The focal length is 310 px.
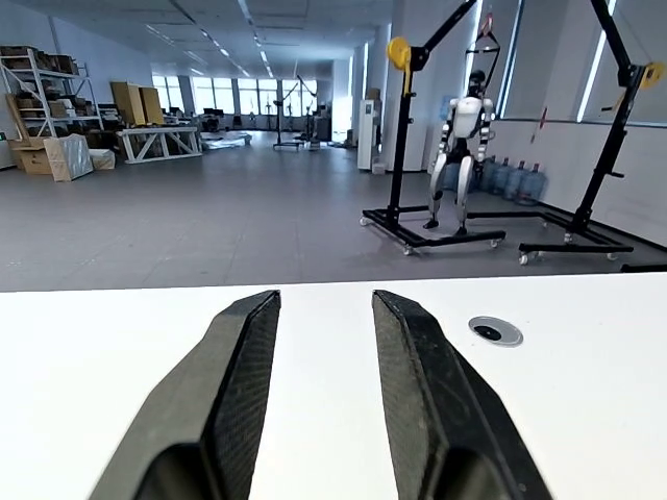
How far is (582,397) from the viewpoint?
26.8 centimetres

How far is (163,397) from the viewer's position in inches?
2.30

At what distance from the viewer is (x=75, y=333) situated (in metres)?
0.310

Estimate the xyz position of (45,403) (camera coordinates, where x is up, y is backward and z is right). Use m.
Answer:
(-0.100, -0.241, -0.221)

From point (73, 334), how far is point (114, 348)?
5.2cm

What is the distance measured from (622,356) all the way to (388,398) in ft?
1.188

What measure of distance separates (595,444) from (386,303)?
25.8 cm

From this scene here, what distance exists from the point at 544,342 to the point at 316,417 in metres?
0.251

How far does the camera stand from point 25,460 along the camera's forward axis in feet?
0.661

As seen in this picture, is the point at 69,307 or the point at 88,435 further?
the point at 69,307

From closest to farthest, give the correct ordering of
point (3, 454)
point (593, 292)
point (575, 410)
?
point (3, 454) < point (575, 410) < point (593, 292)

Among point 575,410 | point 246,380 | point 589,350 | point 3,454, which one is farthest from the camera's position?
point 589,350

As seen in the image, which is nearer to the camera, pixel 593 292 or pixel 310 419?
pixel 310 419

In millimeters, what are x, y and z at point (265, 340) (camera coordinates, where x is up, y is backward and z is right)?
(-18, -83, -18)

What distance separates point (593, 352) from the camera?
318 millimetres

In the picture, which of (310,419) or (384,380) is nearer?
(384,380)

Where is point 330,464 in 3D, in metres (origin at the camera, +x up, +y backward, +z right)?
(-0.128, -0.212, -0.002)

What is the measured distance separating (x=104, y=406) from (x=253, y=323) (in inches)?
9.67

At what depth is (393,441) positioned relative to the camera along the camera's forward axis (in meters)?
0.077

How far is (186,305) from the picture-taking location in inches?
14.06

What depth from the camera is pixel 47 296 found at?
0.362 meters

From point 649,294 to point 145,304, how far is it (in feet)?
2.089

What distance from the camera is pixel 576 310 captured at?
38.2 centimetres
